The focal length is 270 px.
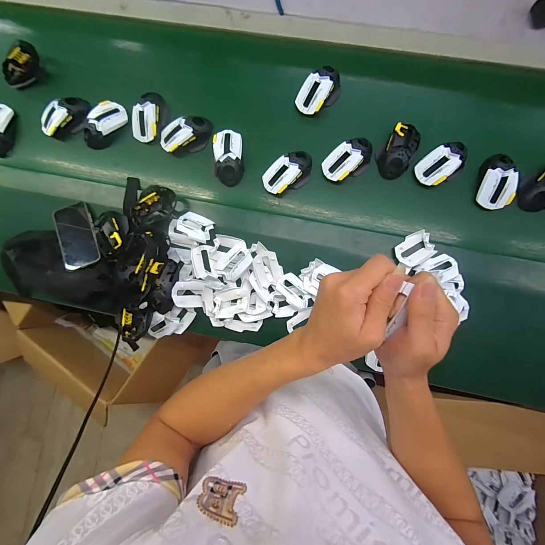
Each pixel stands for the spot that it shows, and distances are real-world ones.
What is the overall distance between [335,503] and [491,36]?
89.8 centimetres

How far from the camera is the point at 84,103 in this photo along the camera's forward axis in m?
0.638

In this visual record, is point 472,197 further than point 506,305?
No

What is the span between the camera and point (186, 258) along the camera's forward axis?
61.8 centimetres

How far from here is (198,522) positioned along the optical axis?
19.6cm

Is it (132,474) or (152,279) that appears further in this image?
(152,279)

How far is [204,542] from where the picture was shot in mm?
187

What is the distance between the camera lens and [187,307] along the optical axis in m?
0.604

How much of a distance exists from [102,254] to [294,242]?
423mm

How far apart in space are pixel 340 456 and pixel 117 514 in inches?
7.96

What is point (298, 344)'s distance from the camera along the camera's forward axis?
0.278 meters

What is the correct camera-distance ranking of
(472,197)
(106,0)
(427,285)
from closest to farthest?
(427,285)
(472,197)
(106,0)

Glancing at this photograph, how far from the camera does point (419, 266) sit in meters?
0.567

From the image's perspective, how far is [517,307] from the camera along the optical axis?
0.624 metres

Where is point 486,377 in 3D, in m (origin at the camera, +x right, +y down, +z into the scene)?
(0.550, 0.271, 0.700)

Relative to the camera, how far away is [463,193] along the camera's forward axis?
1.897 ft

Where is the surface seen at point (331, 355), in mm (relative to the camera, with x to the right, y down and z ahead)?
(55, 77, 254)

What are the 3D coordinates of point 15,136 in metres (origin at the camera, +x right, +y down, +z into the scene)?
(-0.612, -0.325, 0.650)

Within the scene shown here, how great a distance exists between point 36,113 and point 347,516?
0.957 meters

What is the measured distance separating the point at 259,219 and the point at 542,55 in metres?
0.705

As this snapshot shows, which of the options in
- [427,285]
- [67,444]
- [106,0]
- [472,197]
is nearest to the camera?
[427,285]

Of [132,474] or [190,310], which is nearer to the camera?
[132,474]

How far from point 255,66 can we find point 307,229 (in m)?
0.421
